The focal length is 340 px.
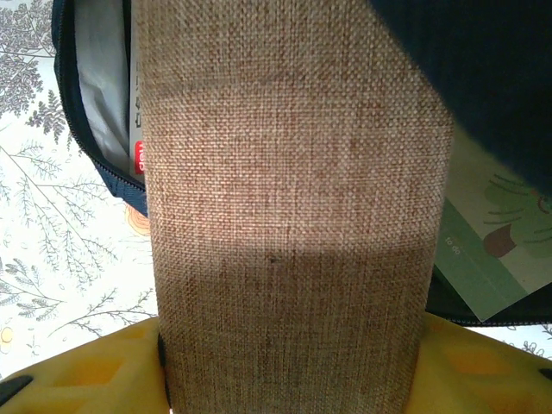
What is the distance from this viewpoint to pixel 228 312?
67 millimetres

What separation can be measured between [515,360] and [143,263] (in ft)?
0.641

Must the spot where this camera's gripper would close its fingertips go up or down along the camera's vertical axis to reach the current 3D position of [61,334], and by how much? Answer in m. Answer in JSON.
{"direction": "down", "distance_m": 0.048}

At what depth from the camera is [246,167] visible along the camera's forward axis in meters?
0.060

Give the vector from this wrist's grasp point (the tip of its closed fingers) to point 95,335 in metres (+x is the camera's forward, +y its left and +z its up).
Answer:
(0.118, 0.117, -0.046)

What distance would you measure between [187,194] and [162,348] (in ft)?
0.132

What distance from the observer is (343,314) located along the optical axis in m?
0.065

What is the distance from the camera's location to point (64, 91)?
0.166 m

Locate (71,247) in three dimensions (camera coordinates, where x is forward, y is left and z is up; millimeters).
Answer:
(227, 141, -28)

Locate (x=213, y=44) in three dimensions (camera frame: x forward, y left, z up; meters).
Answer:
(0.057, 0.011, 0.028)

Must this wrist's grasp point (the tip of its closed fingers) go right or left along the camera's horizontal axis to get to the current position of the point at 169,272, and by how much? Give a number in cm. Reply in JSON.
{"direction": "left", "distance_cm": 2.3}

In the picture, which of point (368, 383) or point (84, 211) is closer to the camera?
point (368, 383)

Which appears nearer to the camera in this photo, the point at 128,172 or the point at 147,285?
the point at 128,172

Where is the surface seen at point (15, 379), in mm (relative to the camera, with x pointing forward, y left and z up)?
(63, 50, -33)

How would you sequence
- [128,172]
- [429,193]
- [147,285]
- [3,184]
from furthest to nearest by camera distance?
[3,184], [147,285], [128,172], [429,193]

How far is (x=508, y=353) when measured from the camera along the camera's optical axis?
6.8 cm

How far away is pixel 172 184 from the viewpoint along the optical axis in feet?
0.207

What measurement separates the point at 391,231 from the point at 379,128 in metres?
0.018

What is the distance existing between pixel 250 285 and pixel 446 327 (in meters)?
0.051

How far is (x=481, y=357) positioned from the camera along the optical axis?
6.9 cm

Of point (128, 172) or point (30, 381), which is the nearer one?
point (30, 381)

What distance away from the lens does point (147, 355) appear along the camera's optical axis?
2.81 inches

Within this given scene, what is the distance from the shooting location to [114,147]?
0.532 ft

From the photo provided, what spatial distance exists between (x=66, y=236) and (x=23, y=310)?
59mm

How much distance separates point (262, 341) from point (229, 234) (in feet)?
0.074

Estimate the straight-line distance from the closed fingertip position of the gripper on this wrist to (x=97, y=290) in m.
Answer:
0.171

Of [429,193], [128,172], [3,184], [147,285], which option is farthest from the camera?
[3,184]
